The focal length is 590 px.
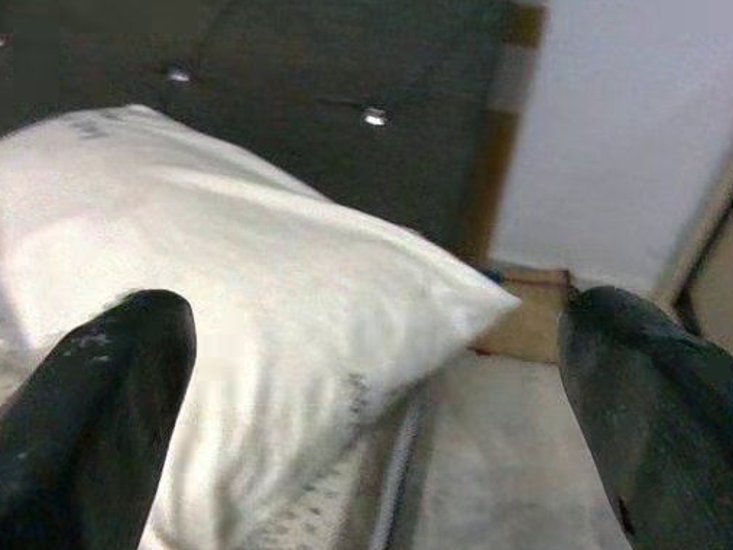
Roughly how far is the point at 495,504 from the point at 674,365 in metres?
0.921

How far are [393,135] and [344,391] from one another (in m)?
0.413

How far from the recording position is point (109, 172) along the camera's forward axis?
2.001 feet

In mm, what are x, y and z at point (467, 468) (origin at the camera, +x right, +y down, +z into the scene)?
(162, 311, 951)

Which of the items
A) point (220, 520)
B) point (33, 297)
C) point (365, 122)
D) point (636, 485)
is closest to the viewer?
point (636, 485)

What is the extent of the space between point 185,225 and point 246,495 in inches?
9.98

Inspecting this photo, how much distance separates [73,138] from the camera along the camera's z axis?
667 millimetres

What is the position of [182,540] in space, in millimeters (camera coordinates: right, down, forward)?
(-128, 185, 401)

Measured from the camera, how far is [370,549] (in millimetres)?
507

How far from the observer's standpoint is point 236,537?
0.443m

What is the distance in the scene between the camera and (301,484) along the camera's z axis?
0.496 meters

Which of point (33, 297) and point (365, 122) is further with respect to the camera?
point (365, 122)

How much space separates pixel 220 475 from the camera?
422 mm

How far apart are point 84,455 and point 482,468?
37.97 inches

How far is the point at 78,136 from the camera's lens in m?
0.667

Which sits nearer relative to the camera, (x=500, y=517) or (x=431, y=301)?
(x=431, y=301)

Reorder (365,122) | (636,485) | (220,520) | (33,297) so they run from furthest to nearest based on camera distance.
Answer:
(365,122) → (33,297) → (220,520) → (636,485)

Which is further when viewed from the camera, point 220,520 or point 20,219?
point 20,219

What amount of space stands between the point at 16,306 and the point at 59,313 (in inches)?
2.02

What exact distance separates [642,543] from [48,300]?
525 millimetres

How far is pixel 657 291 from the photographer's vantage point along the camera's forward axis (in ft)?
3.931

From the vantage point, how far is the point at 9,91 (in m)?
0.839

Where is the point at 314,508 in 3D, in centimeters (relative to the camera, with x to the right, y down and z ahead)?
(-4.5, 20.3, 50.6)
